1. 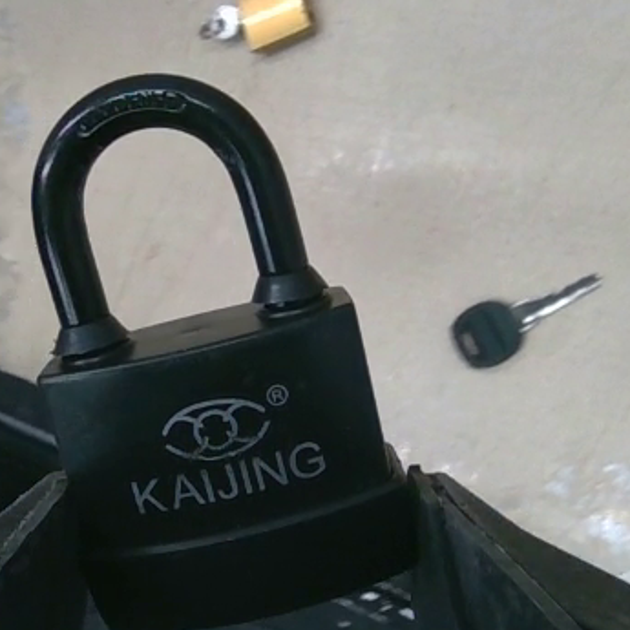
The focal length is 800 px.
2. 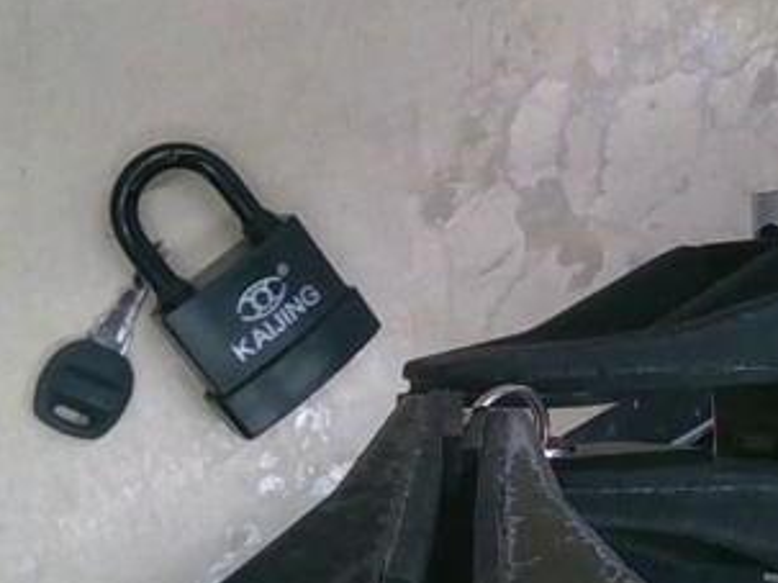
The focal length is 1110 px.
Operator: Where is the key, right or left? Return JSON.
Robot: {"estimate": "left"}
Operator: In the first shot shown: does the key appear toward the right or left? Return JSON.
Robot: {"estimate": "right"}
